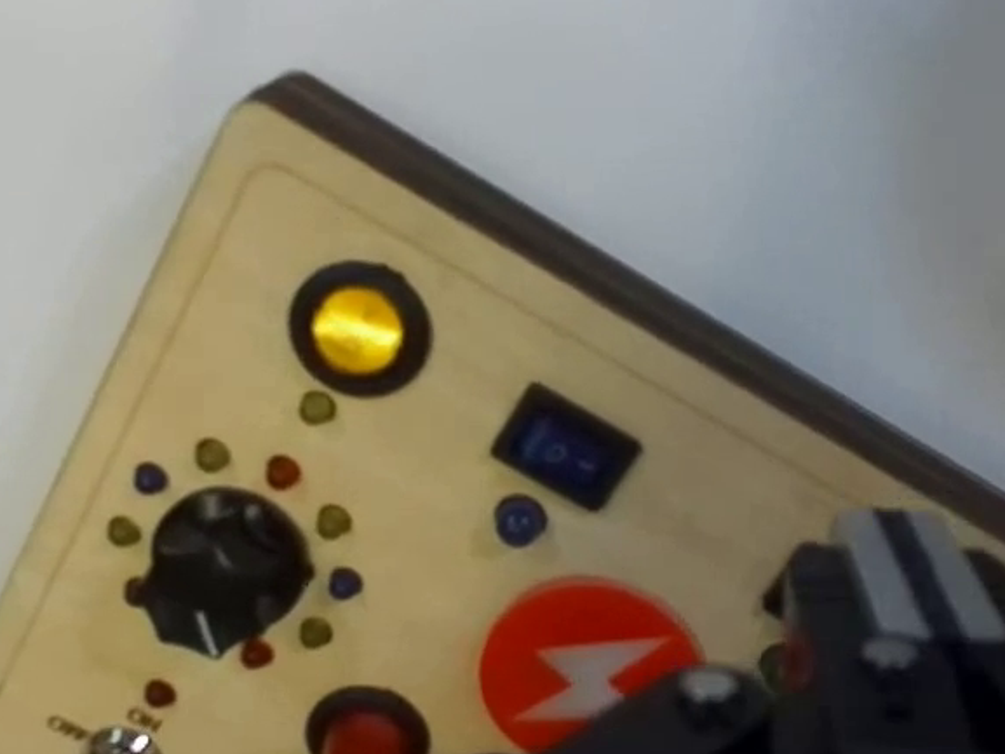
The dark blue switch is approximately 2.1cm in width.
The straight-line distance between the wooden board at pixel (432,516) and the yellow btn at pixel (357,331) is 3.4cm.
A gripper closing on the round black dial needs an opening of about 2.8cm.
